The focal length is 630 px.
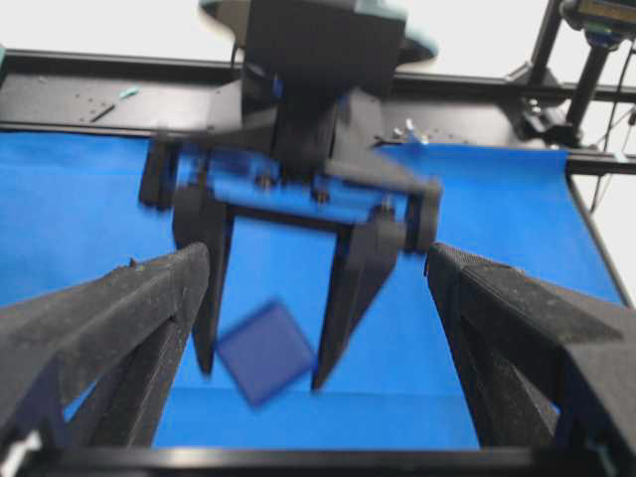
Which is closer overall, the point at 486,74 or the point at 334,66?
the point at 334,66

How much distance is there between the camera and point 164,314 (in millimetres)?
135

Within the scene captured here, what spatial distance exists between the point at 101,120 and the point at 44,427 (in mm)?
667

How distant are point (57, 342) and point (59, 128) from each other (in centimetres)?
63.1

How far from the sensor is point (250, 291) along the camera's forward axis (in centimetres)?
53.1

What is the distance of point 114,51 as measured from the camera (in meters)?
0.817

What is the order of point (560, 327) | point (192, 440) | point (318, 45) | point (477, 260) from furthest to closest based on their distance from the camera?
point (192, 440), point (318, 45), point (477, 260), point (560, 327)

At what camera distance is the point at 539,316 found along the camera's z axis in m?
0.105

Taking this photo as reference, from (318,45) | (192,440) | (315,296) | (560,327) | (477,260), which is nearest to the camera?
(560,327)

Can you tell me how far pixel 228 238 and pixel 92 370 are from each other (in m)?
0.185

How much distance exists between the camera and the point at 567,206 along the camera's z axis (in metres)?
0.643

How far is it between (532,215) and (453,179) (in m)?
0.087

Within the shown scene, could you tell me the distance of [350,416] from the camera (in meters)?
0.449

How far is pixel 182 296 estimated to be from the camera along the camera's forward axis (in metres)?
0.146

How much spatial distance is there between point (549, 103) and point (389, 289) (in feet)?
1.326

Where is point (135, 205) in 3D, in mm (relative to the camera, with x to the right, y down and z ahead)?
(-163, -28, 602)

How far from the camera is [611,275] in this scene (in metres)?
0.572

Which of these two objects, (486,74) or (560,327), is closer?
(560,327)

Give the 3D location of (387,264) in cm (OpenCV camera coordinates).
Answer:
(3.4, 1.3, 26.8)

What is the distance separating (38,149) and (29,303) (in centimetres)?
59.1

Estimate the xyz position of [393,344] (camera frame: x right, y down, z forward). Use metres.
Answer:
(0.068, 0.087, 0.500)

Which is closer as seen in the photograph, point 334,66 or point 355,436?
point 334,66

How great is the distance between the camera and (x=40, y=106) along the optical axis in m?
0.722
